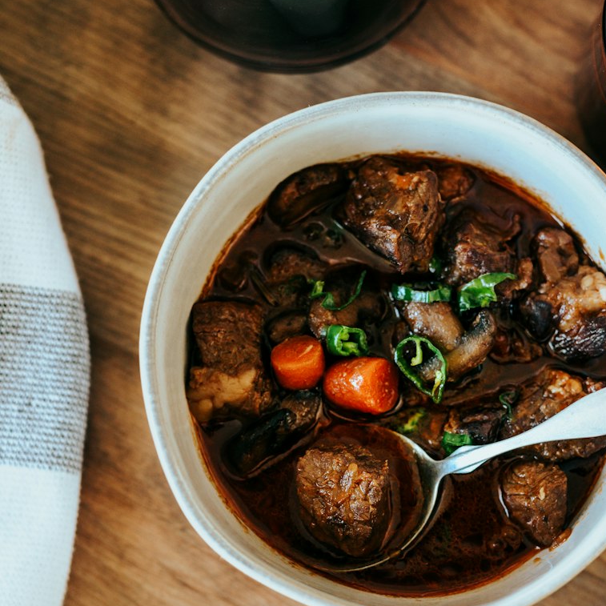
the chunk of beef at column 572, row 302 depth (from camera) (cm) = 43.3
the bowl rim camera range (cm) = 42.3
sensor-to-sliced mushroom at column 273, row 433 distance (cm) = 43.8
